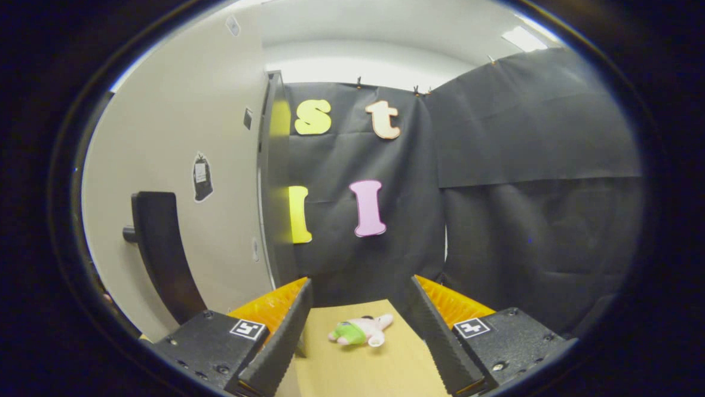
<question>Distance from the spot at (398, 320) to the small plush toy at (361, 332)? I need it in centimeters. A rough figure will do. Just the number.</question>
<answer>24</answer>
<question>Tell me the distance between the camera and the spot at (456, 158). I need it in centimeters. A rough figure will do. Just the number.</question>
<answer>88</answer>
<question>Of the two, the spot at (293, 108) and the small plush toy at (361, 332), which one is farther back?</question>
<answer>spot at (293, 108)</answer>
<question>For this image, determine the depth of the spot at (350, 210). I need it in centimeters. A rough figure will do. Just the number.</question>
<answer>94</answer>
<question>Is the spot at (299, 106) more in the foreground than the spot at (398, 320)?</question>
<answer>No</answer>
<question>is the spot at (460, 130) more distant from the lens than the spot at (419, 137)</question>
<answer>No</answer>
